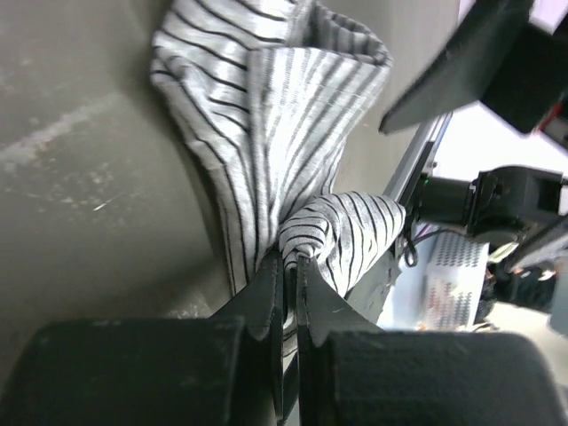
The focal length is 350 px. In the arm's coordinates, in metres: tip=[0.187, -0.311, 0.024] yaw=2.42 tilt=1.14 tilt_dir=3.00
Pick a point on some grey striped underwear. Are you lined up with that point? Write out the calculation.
Grey striped underwear: at (267, 82)
Where the gripper would land if it went straight down: (290, 258)
Error right in the image ≈ -0.027 m
Error up in the image ≈ 0.070 m
Image right, in the arm's axes = (cos(yaw), sin(yaw)) = (cos(2.42), sin(2.42)) = (-0.751, 0.661)
Image up, in the arm's axes = (-sin(yaw), cos(yaw)) = (-0.661, -0.751)
Move = error right × image right + error up × image up = -0.027 × (-0.751, 0.661) + 0.070 × (-0.661, -0.751) = (-0.026, -0.070) m
Goal = tip + move = (0.187, -0.311) + (-0.026, -0.070) = (0.161, -0.381) m
Length of the move = √((-0.026)² + (-0.070)²) = 0.075 m
Lined up (within 0.02 m)? 0.075 ≥ 0.02, so no
